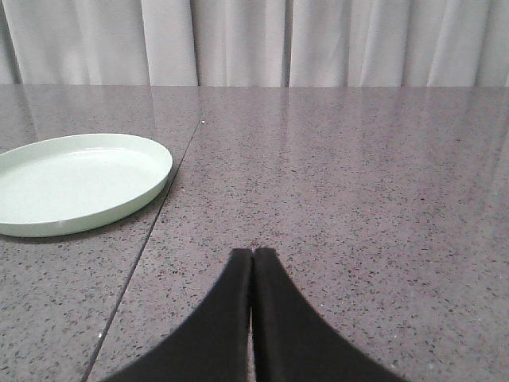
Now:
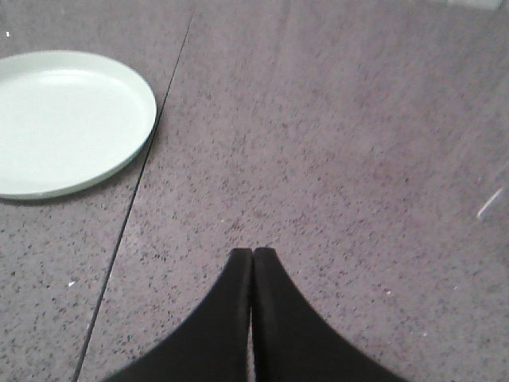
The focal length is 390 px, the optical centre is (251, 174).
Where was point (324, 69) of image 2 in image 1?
[324, 134]
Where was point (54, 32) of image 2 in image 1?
[83, 130]
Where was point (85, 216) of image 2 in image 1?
[103, 247]
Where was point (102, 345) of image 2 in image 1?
[115, 351]
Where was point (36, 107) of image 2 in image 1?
[63, 176]
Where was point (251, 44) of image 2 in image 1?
[256, 125]
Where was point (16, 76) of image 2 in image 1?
[46, 158]
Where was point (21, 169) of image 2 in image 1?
[43, 217]
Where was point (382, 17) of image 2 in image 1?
[370, 100]
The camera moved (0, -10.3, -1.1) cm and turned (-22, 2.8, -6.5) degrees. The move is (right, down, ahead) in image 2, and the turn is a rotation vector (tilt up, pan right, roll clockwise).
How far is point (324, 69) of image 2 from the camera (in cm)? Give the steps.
Match in image 1: (324, 134)
Lens distortion: small
Corrected for the turn = (324, 134) rotated by (22, -2.8, 6.5) degrees = (325, -22)
Parallax in y = -22 - 69 = -91 px
Pixels from centre = -22 - 174 = -196 px
Depth = (focal length * move down - pixels from centre * move ahead) / parallax = (390 * (-10.3) - (-196) * (-1.1)) / (-91) = (-4017 - 215.6) / (-91) = -4232.6 / (-91) = 46.5 cm
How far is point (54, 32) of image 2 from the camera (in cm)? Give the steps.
Match in image 1: (83, 130)
Lens distortion: small
Corrected for the turn = (83, 130) rotated by (22, -2.8, 6.5) degrees = (50, -65)
Parallax in y = -65 - 32 = -97 px
Pixels from centre = -65 - 174 = -239 px
Depth = (focal length * move down - pixels from centre * move ahead) / parallax = (390 * (-10.3) - (-239) * (-1.1)) / (-97) = (-4017 - 262.9) / (-97) = -4279.9 / (-97) = 44.1 cm
